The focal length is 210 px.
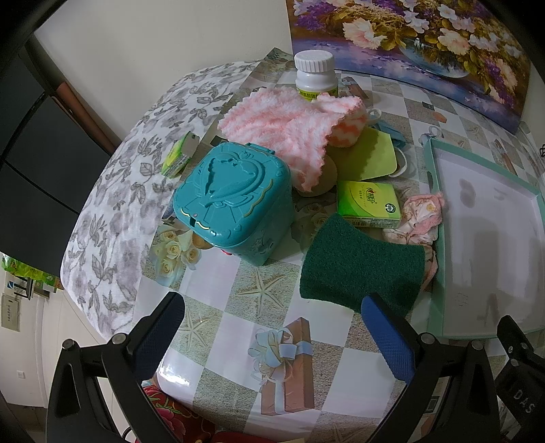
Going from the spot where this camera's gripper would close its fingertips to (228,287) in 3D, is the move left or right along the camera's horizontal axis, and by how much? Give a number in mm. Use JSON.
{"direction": "left", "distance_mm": 44}

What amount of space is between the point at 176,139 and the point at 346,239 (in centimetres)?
34.1

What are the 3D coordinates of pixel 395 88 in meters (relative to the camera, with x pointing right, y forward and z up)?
(0.240, 0.275, 0.281)

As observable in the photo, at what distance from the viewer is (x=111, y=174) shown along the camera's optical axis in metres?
0.35

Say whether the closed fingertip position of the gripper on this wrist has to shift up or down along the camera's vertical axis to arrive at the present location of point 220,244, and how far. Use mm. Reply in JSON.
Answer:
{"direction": "up", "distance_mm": 28}

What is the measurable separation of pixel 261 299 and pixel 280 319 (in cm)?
2.6

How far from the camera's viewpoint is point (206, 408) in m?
0.15

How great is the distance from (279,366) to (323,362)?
0.04 metres

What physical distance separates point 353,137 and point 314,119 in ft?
0.17

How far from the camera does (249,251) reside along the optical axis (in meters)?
0.16

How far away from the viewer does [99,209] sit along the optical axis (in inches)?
12.39

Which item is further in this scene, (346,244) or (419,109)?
(419,109)

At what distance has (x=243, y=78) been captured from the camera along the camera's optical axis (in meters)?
0.37

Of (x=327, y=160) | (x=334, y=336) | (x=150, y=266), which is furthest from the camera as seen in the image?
(x=150, y=266)

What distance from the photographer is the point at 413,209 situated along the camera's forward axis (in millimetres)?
175

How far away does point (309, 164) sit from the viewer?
0.574 ft

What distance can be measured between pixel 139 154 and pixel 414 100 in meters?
0.55

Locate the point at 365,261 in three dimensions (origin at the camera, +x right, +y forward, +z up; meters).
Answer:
(0.071, 0.146, -0.021)

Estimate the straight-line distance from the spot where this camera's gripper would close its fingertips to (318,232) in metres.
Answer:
0.06

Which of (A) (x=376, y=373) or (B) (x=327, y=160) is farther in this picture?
(B) (x=327, y=160)

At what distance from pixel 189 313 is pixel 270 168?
0.17 m

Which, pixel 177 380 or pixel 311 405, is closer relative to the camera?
pixel 311 405

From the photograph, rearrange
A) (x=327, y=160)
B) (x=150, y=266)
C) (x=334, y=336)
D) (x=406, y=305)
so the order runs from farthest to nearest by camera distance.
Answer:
(x=150, y=266) → (x=327, y=160) → (x=334, y=336) → (x=406, y=305)

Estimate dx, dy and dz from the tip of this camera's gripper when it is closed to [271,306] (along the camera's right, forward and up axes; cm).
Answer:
(0.1, 6.0, -3.4)

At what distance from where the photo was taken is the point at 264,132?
0.665ft

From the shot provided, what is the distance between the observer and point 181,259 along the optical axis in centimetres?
22.7

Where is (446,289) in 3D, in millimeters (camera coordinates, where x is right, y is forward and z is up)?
(178, 152, -57)
